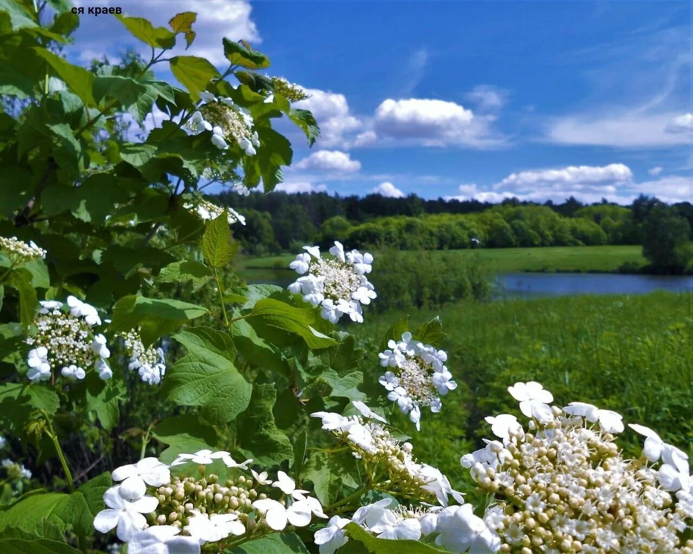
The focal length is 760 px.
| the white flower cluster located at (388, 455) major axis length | 9.3 centimetres |
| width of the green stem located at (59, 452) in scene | 0.3 centimetres |
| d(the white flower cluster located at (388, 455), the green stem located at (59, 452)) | 25.1 centimetres |
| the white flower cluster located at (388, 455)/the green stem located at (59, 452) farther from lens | the green stem |
